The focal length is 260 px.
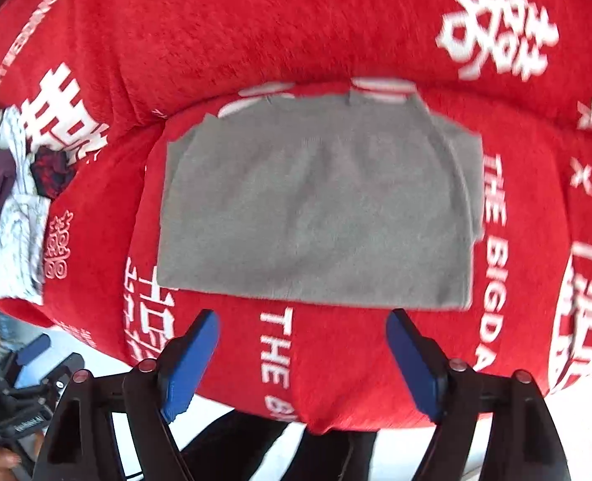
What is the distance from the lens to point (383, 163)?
11.23 inches

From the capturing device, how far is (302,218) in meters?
0.296

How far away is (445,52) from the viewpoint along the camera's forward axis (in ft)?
0.733

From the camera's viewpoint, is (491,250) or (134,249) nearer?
(491,250)

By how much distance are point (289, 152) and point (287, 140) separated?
0.080ft

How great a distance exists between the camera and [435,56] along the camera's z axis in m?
0.236

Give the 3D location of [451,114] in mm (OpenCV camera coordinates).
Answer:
(233, -192, 303)

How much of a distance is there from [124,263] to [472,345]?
1.928ft

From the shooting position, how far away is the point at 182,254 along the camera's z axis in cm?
33.4

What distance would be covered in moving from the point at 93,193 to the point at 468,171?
71.0 cm

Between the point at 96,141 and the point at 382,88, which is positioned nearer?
the point at 382,88

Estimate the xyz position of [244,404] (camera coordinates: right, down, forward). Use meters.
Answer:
(-0.079, 0.247, 0.328)

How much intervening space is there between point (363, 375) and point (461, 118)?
1.270 ft

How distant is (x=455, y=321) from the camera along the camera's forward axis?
254 millimetres

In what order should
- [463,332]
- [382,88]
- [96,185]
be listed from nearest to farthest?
[463,332] < [382,88] < [96,185]

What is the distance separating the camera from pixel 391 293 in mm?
268

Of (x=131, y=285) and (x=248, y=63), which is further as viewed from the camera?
(x=131, y=285)

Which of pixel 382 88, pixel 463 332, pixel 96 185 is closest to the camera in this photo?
pixel 463 332

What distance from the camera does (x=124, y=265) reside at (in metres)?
0.421

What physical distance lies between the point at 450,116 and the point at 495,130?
81 mm

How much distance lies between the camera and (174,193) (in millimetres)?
350

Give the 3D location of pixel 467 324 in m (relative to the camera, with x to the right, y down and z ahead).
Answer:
(0.208, 0.101, 0.250)

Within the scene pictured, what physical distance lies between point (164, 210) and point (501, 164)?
1.653ft
